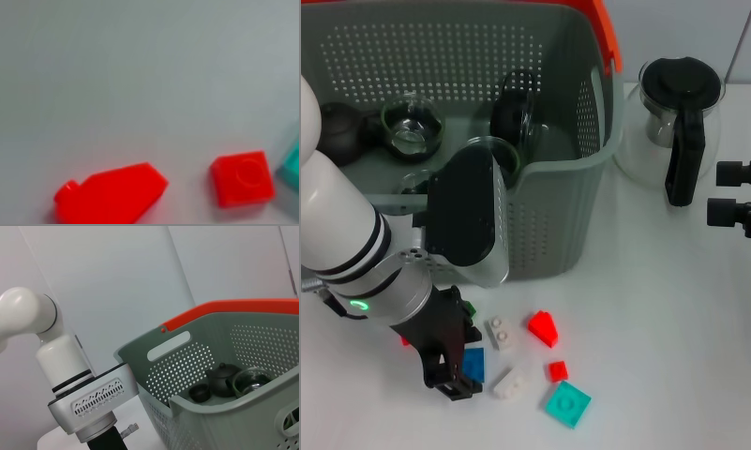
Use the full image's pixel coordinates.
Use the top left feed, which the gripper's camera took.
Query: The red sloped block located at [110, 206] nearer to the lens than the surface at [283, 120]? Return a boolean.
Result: True
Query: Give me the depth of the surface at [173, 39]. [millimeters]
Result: About 240 mm
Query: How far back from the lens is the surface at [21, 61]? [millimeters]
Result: About 230 mm
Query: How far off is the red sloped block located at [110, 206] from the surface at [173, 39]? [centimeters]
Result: About 7.1 cm
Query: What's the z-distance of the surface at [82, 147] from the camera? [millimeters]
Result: About 222 mm
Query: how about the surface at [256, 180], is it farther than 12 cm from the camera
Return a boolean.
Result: True
